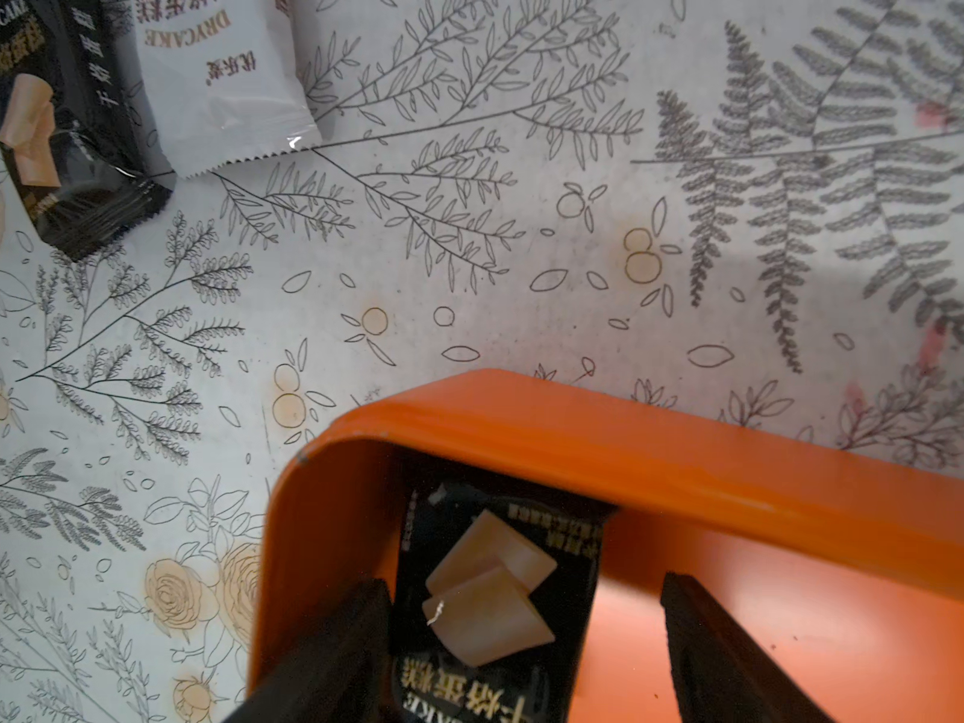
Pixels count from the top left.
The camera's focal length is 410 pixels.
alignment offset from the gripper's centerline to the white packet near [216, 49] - Left 8 centimeters, up 11 centimeters
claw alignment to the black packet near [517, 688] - Left 0 centimeters, down 1 centimeter
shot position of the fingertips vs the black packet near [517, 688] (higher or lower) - Higher
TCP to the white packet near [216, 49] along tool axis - 7 centimeters
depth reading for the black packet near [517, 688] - 9 centimeters
